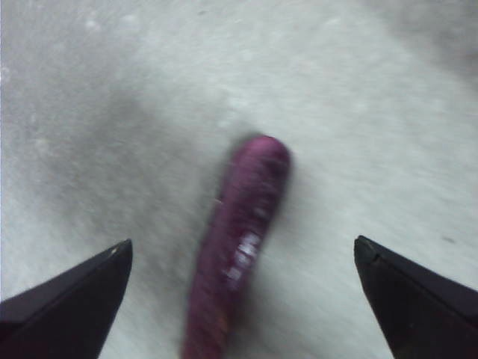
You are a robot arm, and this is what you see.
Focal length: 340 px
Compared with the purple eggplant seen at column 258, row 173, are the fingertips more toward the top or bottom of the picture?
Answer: The fingertips are nearer the bottom of the picture than the purple eggplant seen at column 258, row 173.
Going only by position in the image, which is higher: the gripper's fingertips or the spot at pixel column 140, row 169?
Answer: In the image, the spot at pixel column 140, row 169 appears higher than the gripper's fingertips.
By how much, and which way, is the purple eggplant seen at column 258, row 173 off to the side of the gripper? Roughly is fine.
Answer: The horizontal offset in the image from the tool tip to the purple eggplant is 9 millimeters right.
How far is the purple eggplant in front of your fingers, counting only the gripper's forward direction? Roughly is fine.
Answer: The remaining forward travel before the fingers are even with the purple eggplant is 89 millimeters.
